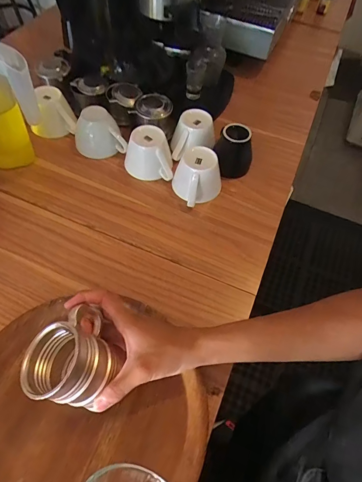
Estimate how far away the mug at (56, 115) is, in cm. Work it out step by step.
Edge pixels: (52, 86), (52, 139)
Actual size ~ 10.5 cm
Size in the image = 139 - 86 = 53 px
Focal length ~ 320 px
Depth = focal length * actual size / size in the image = 320 * 10.5 / 53 = 63.4 cm
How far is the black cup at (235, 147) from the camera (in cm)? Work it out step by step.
Edge pixels: (232, 123), (232, 179)
Actual size ~ 10.3 cm
Size in the image = 179 - 123 = 56 px
Depth = focal length * actual size / size in the image = 320 * 10.3 / 56 = 58.9 cm
